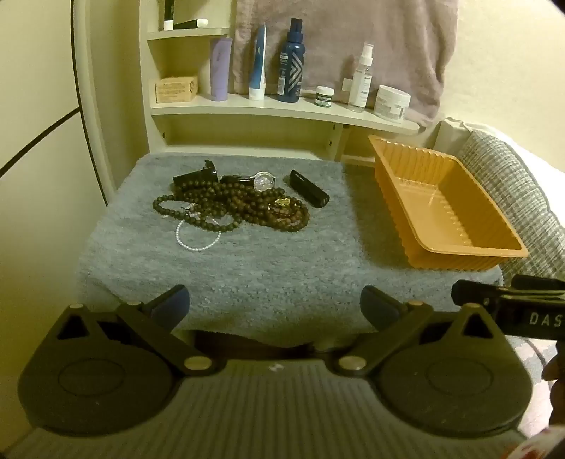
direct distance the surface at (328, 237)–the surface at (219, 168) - 209 millimetres
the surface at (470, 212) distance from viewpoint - 364 millimetres
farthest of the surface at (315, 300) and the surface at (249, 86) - The surface at (249, 86)
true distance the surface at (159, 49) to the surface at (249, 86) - 173 millimetres
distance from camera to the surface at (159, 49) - 339 millimetres
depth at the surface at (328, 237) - 319 millimetres
